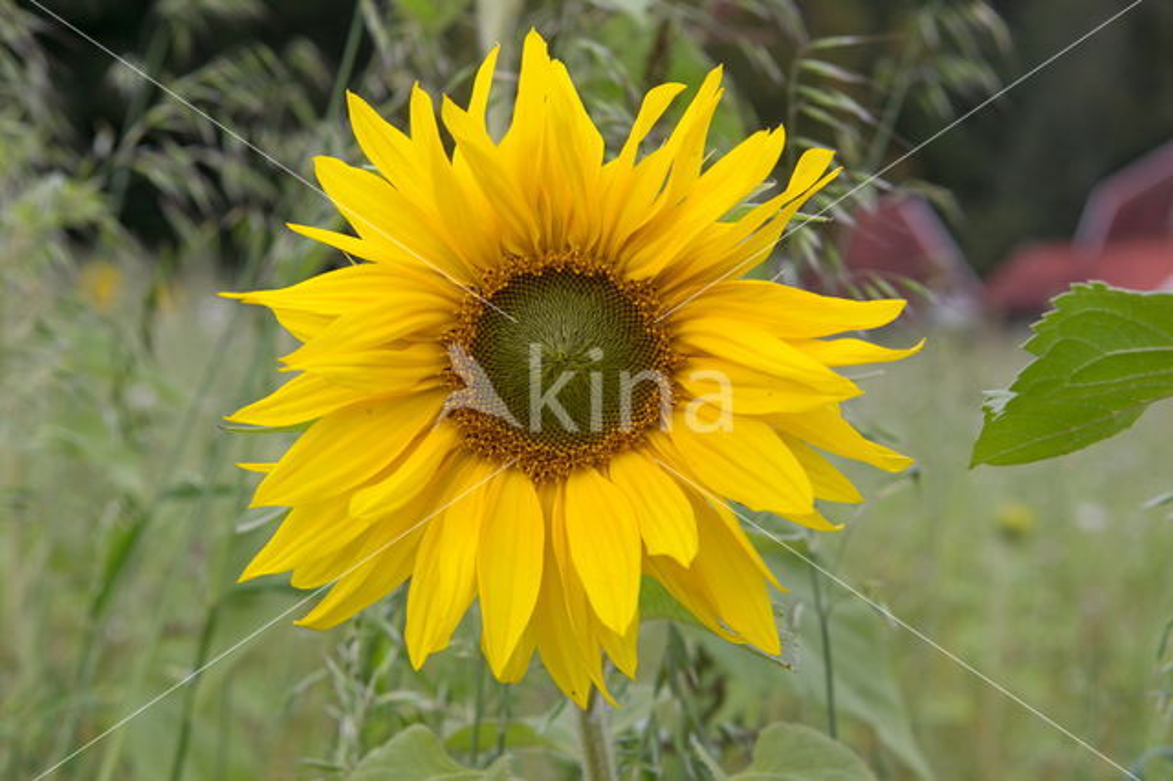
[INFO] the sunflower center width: 6.7 centimeters
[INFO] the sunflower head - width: 19.9 centimeters
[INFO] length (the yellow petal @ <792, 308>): 5.8 centimeters
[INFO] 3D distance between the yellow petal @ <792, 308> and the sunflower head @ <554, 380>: 8.4 centimeters
